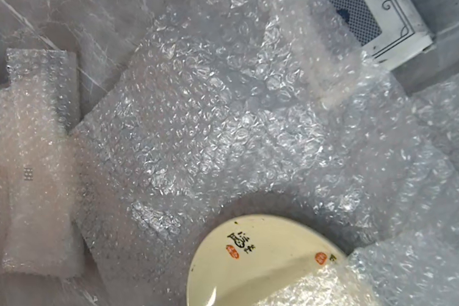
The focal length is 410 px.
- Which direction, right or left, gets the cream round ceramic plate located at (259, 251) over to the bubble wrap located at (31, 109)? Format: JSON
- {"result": "left"}
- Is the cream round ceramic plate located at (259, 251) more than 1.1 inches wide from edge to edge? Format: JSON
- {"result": true}
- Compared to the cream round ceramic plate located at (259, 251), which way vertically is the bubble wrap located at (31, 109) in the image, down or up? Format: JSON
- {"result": "up"}
